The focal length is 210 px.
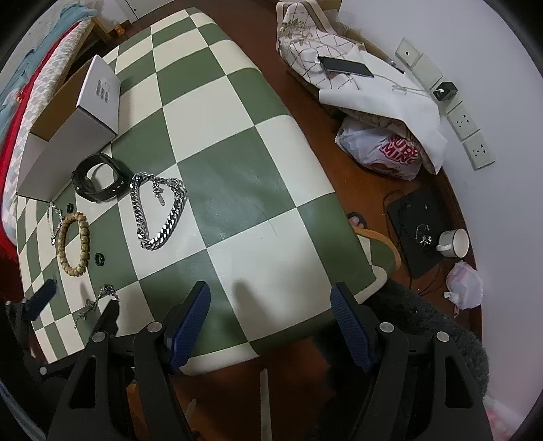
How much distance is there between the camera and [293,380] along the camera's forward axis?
0.560 m

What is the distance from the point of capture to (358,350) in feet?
0.229

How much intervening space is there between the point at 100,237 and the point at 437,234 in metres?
0.837

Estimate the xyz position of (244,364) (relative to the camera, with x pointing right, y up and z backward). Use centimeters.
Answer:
(-8.4, -43.2, -57.3)

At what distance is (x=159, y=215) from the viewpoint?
0.163 m

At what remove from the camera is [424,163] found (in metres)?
0.433

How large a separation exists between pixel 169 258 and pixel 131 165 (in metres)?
0.106

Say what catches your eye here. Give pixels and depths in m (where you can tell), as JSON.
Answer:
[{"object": "cup", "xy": [452, 243]}, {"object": "open white box", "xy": [68, 135]}, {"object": "heavy silver curb chain", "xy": [159, 210]}, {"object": "phone", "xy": [346, 66], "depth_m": 0.424}]

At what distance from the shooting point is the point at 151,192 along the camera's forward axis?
166 millimetres

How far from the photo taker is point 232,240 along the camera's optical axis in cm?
15.8

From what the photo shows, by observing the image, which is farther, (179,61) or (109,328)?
(179,61)

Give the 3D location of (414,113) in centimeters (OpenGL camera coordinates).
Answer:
(34.1, 27.8, -34.6)

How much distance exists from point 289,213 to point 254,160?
0.169 feet

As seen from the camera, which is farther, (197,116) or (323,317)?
(197,116)

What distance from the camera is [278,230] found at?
0.514ft

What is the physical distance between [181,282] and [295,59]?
25.46 inches

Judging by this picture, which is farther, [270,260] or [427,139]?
[427,139]

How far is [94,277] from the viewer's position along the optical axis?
163mm
